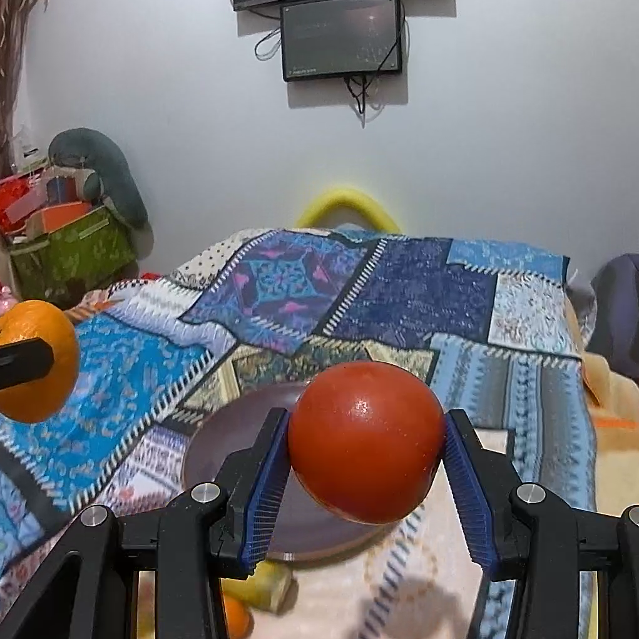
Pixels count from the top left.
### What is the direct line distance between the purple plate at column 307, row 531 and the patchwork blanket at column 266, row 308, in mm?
roughly 336 millimeters

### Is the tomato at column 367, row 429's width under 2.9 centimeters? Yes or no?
no

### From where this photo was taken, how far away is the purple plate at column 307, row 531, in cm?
roughly 25.7 centimeters

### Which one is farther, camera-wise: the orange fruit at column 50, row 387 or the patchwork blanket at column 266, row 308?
the patchwork blanket

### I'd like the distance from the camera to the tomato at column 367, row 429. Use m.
roughly 0.097 meters

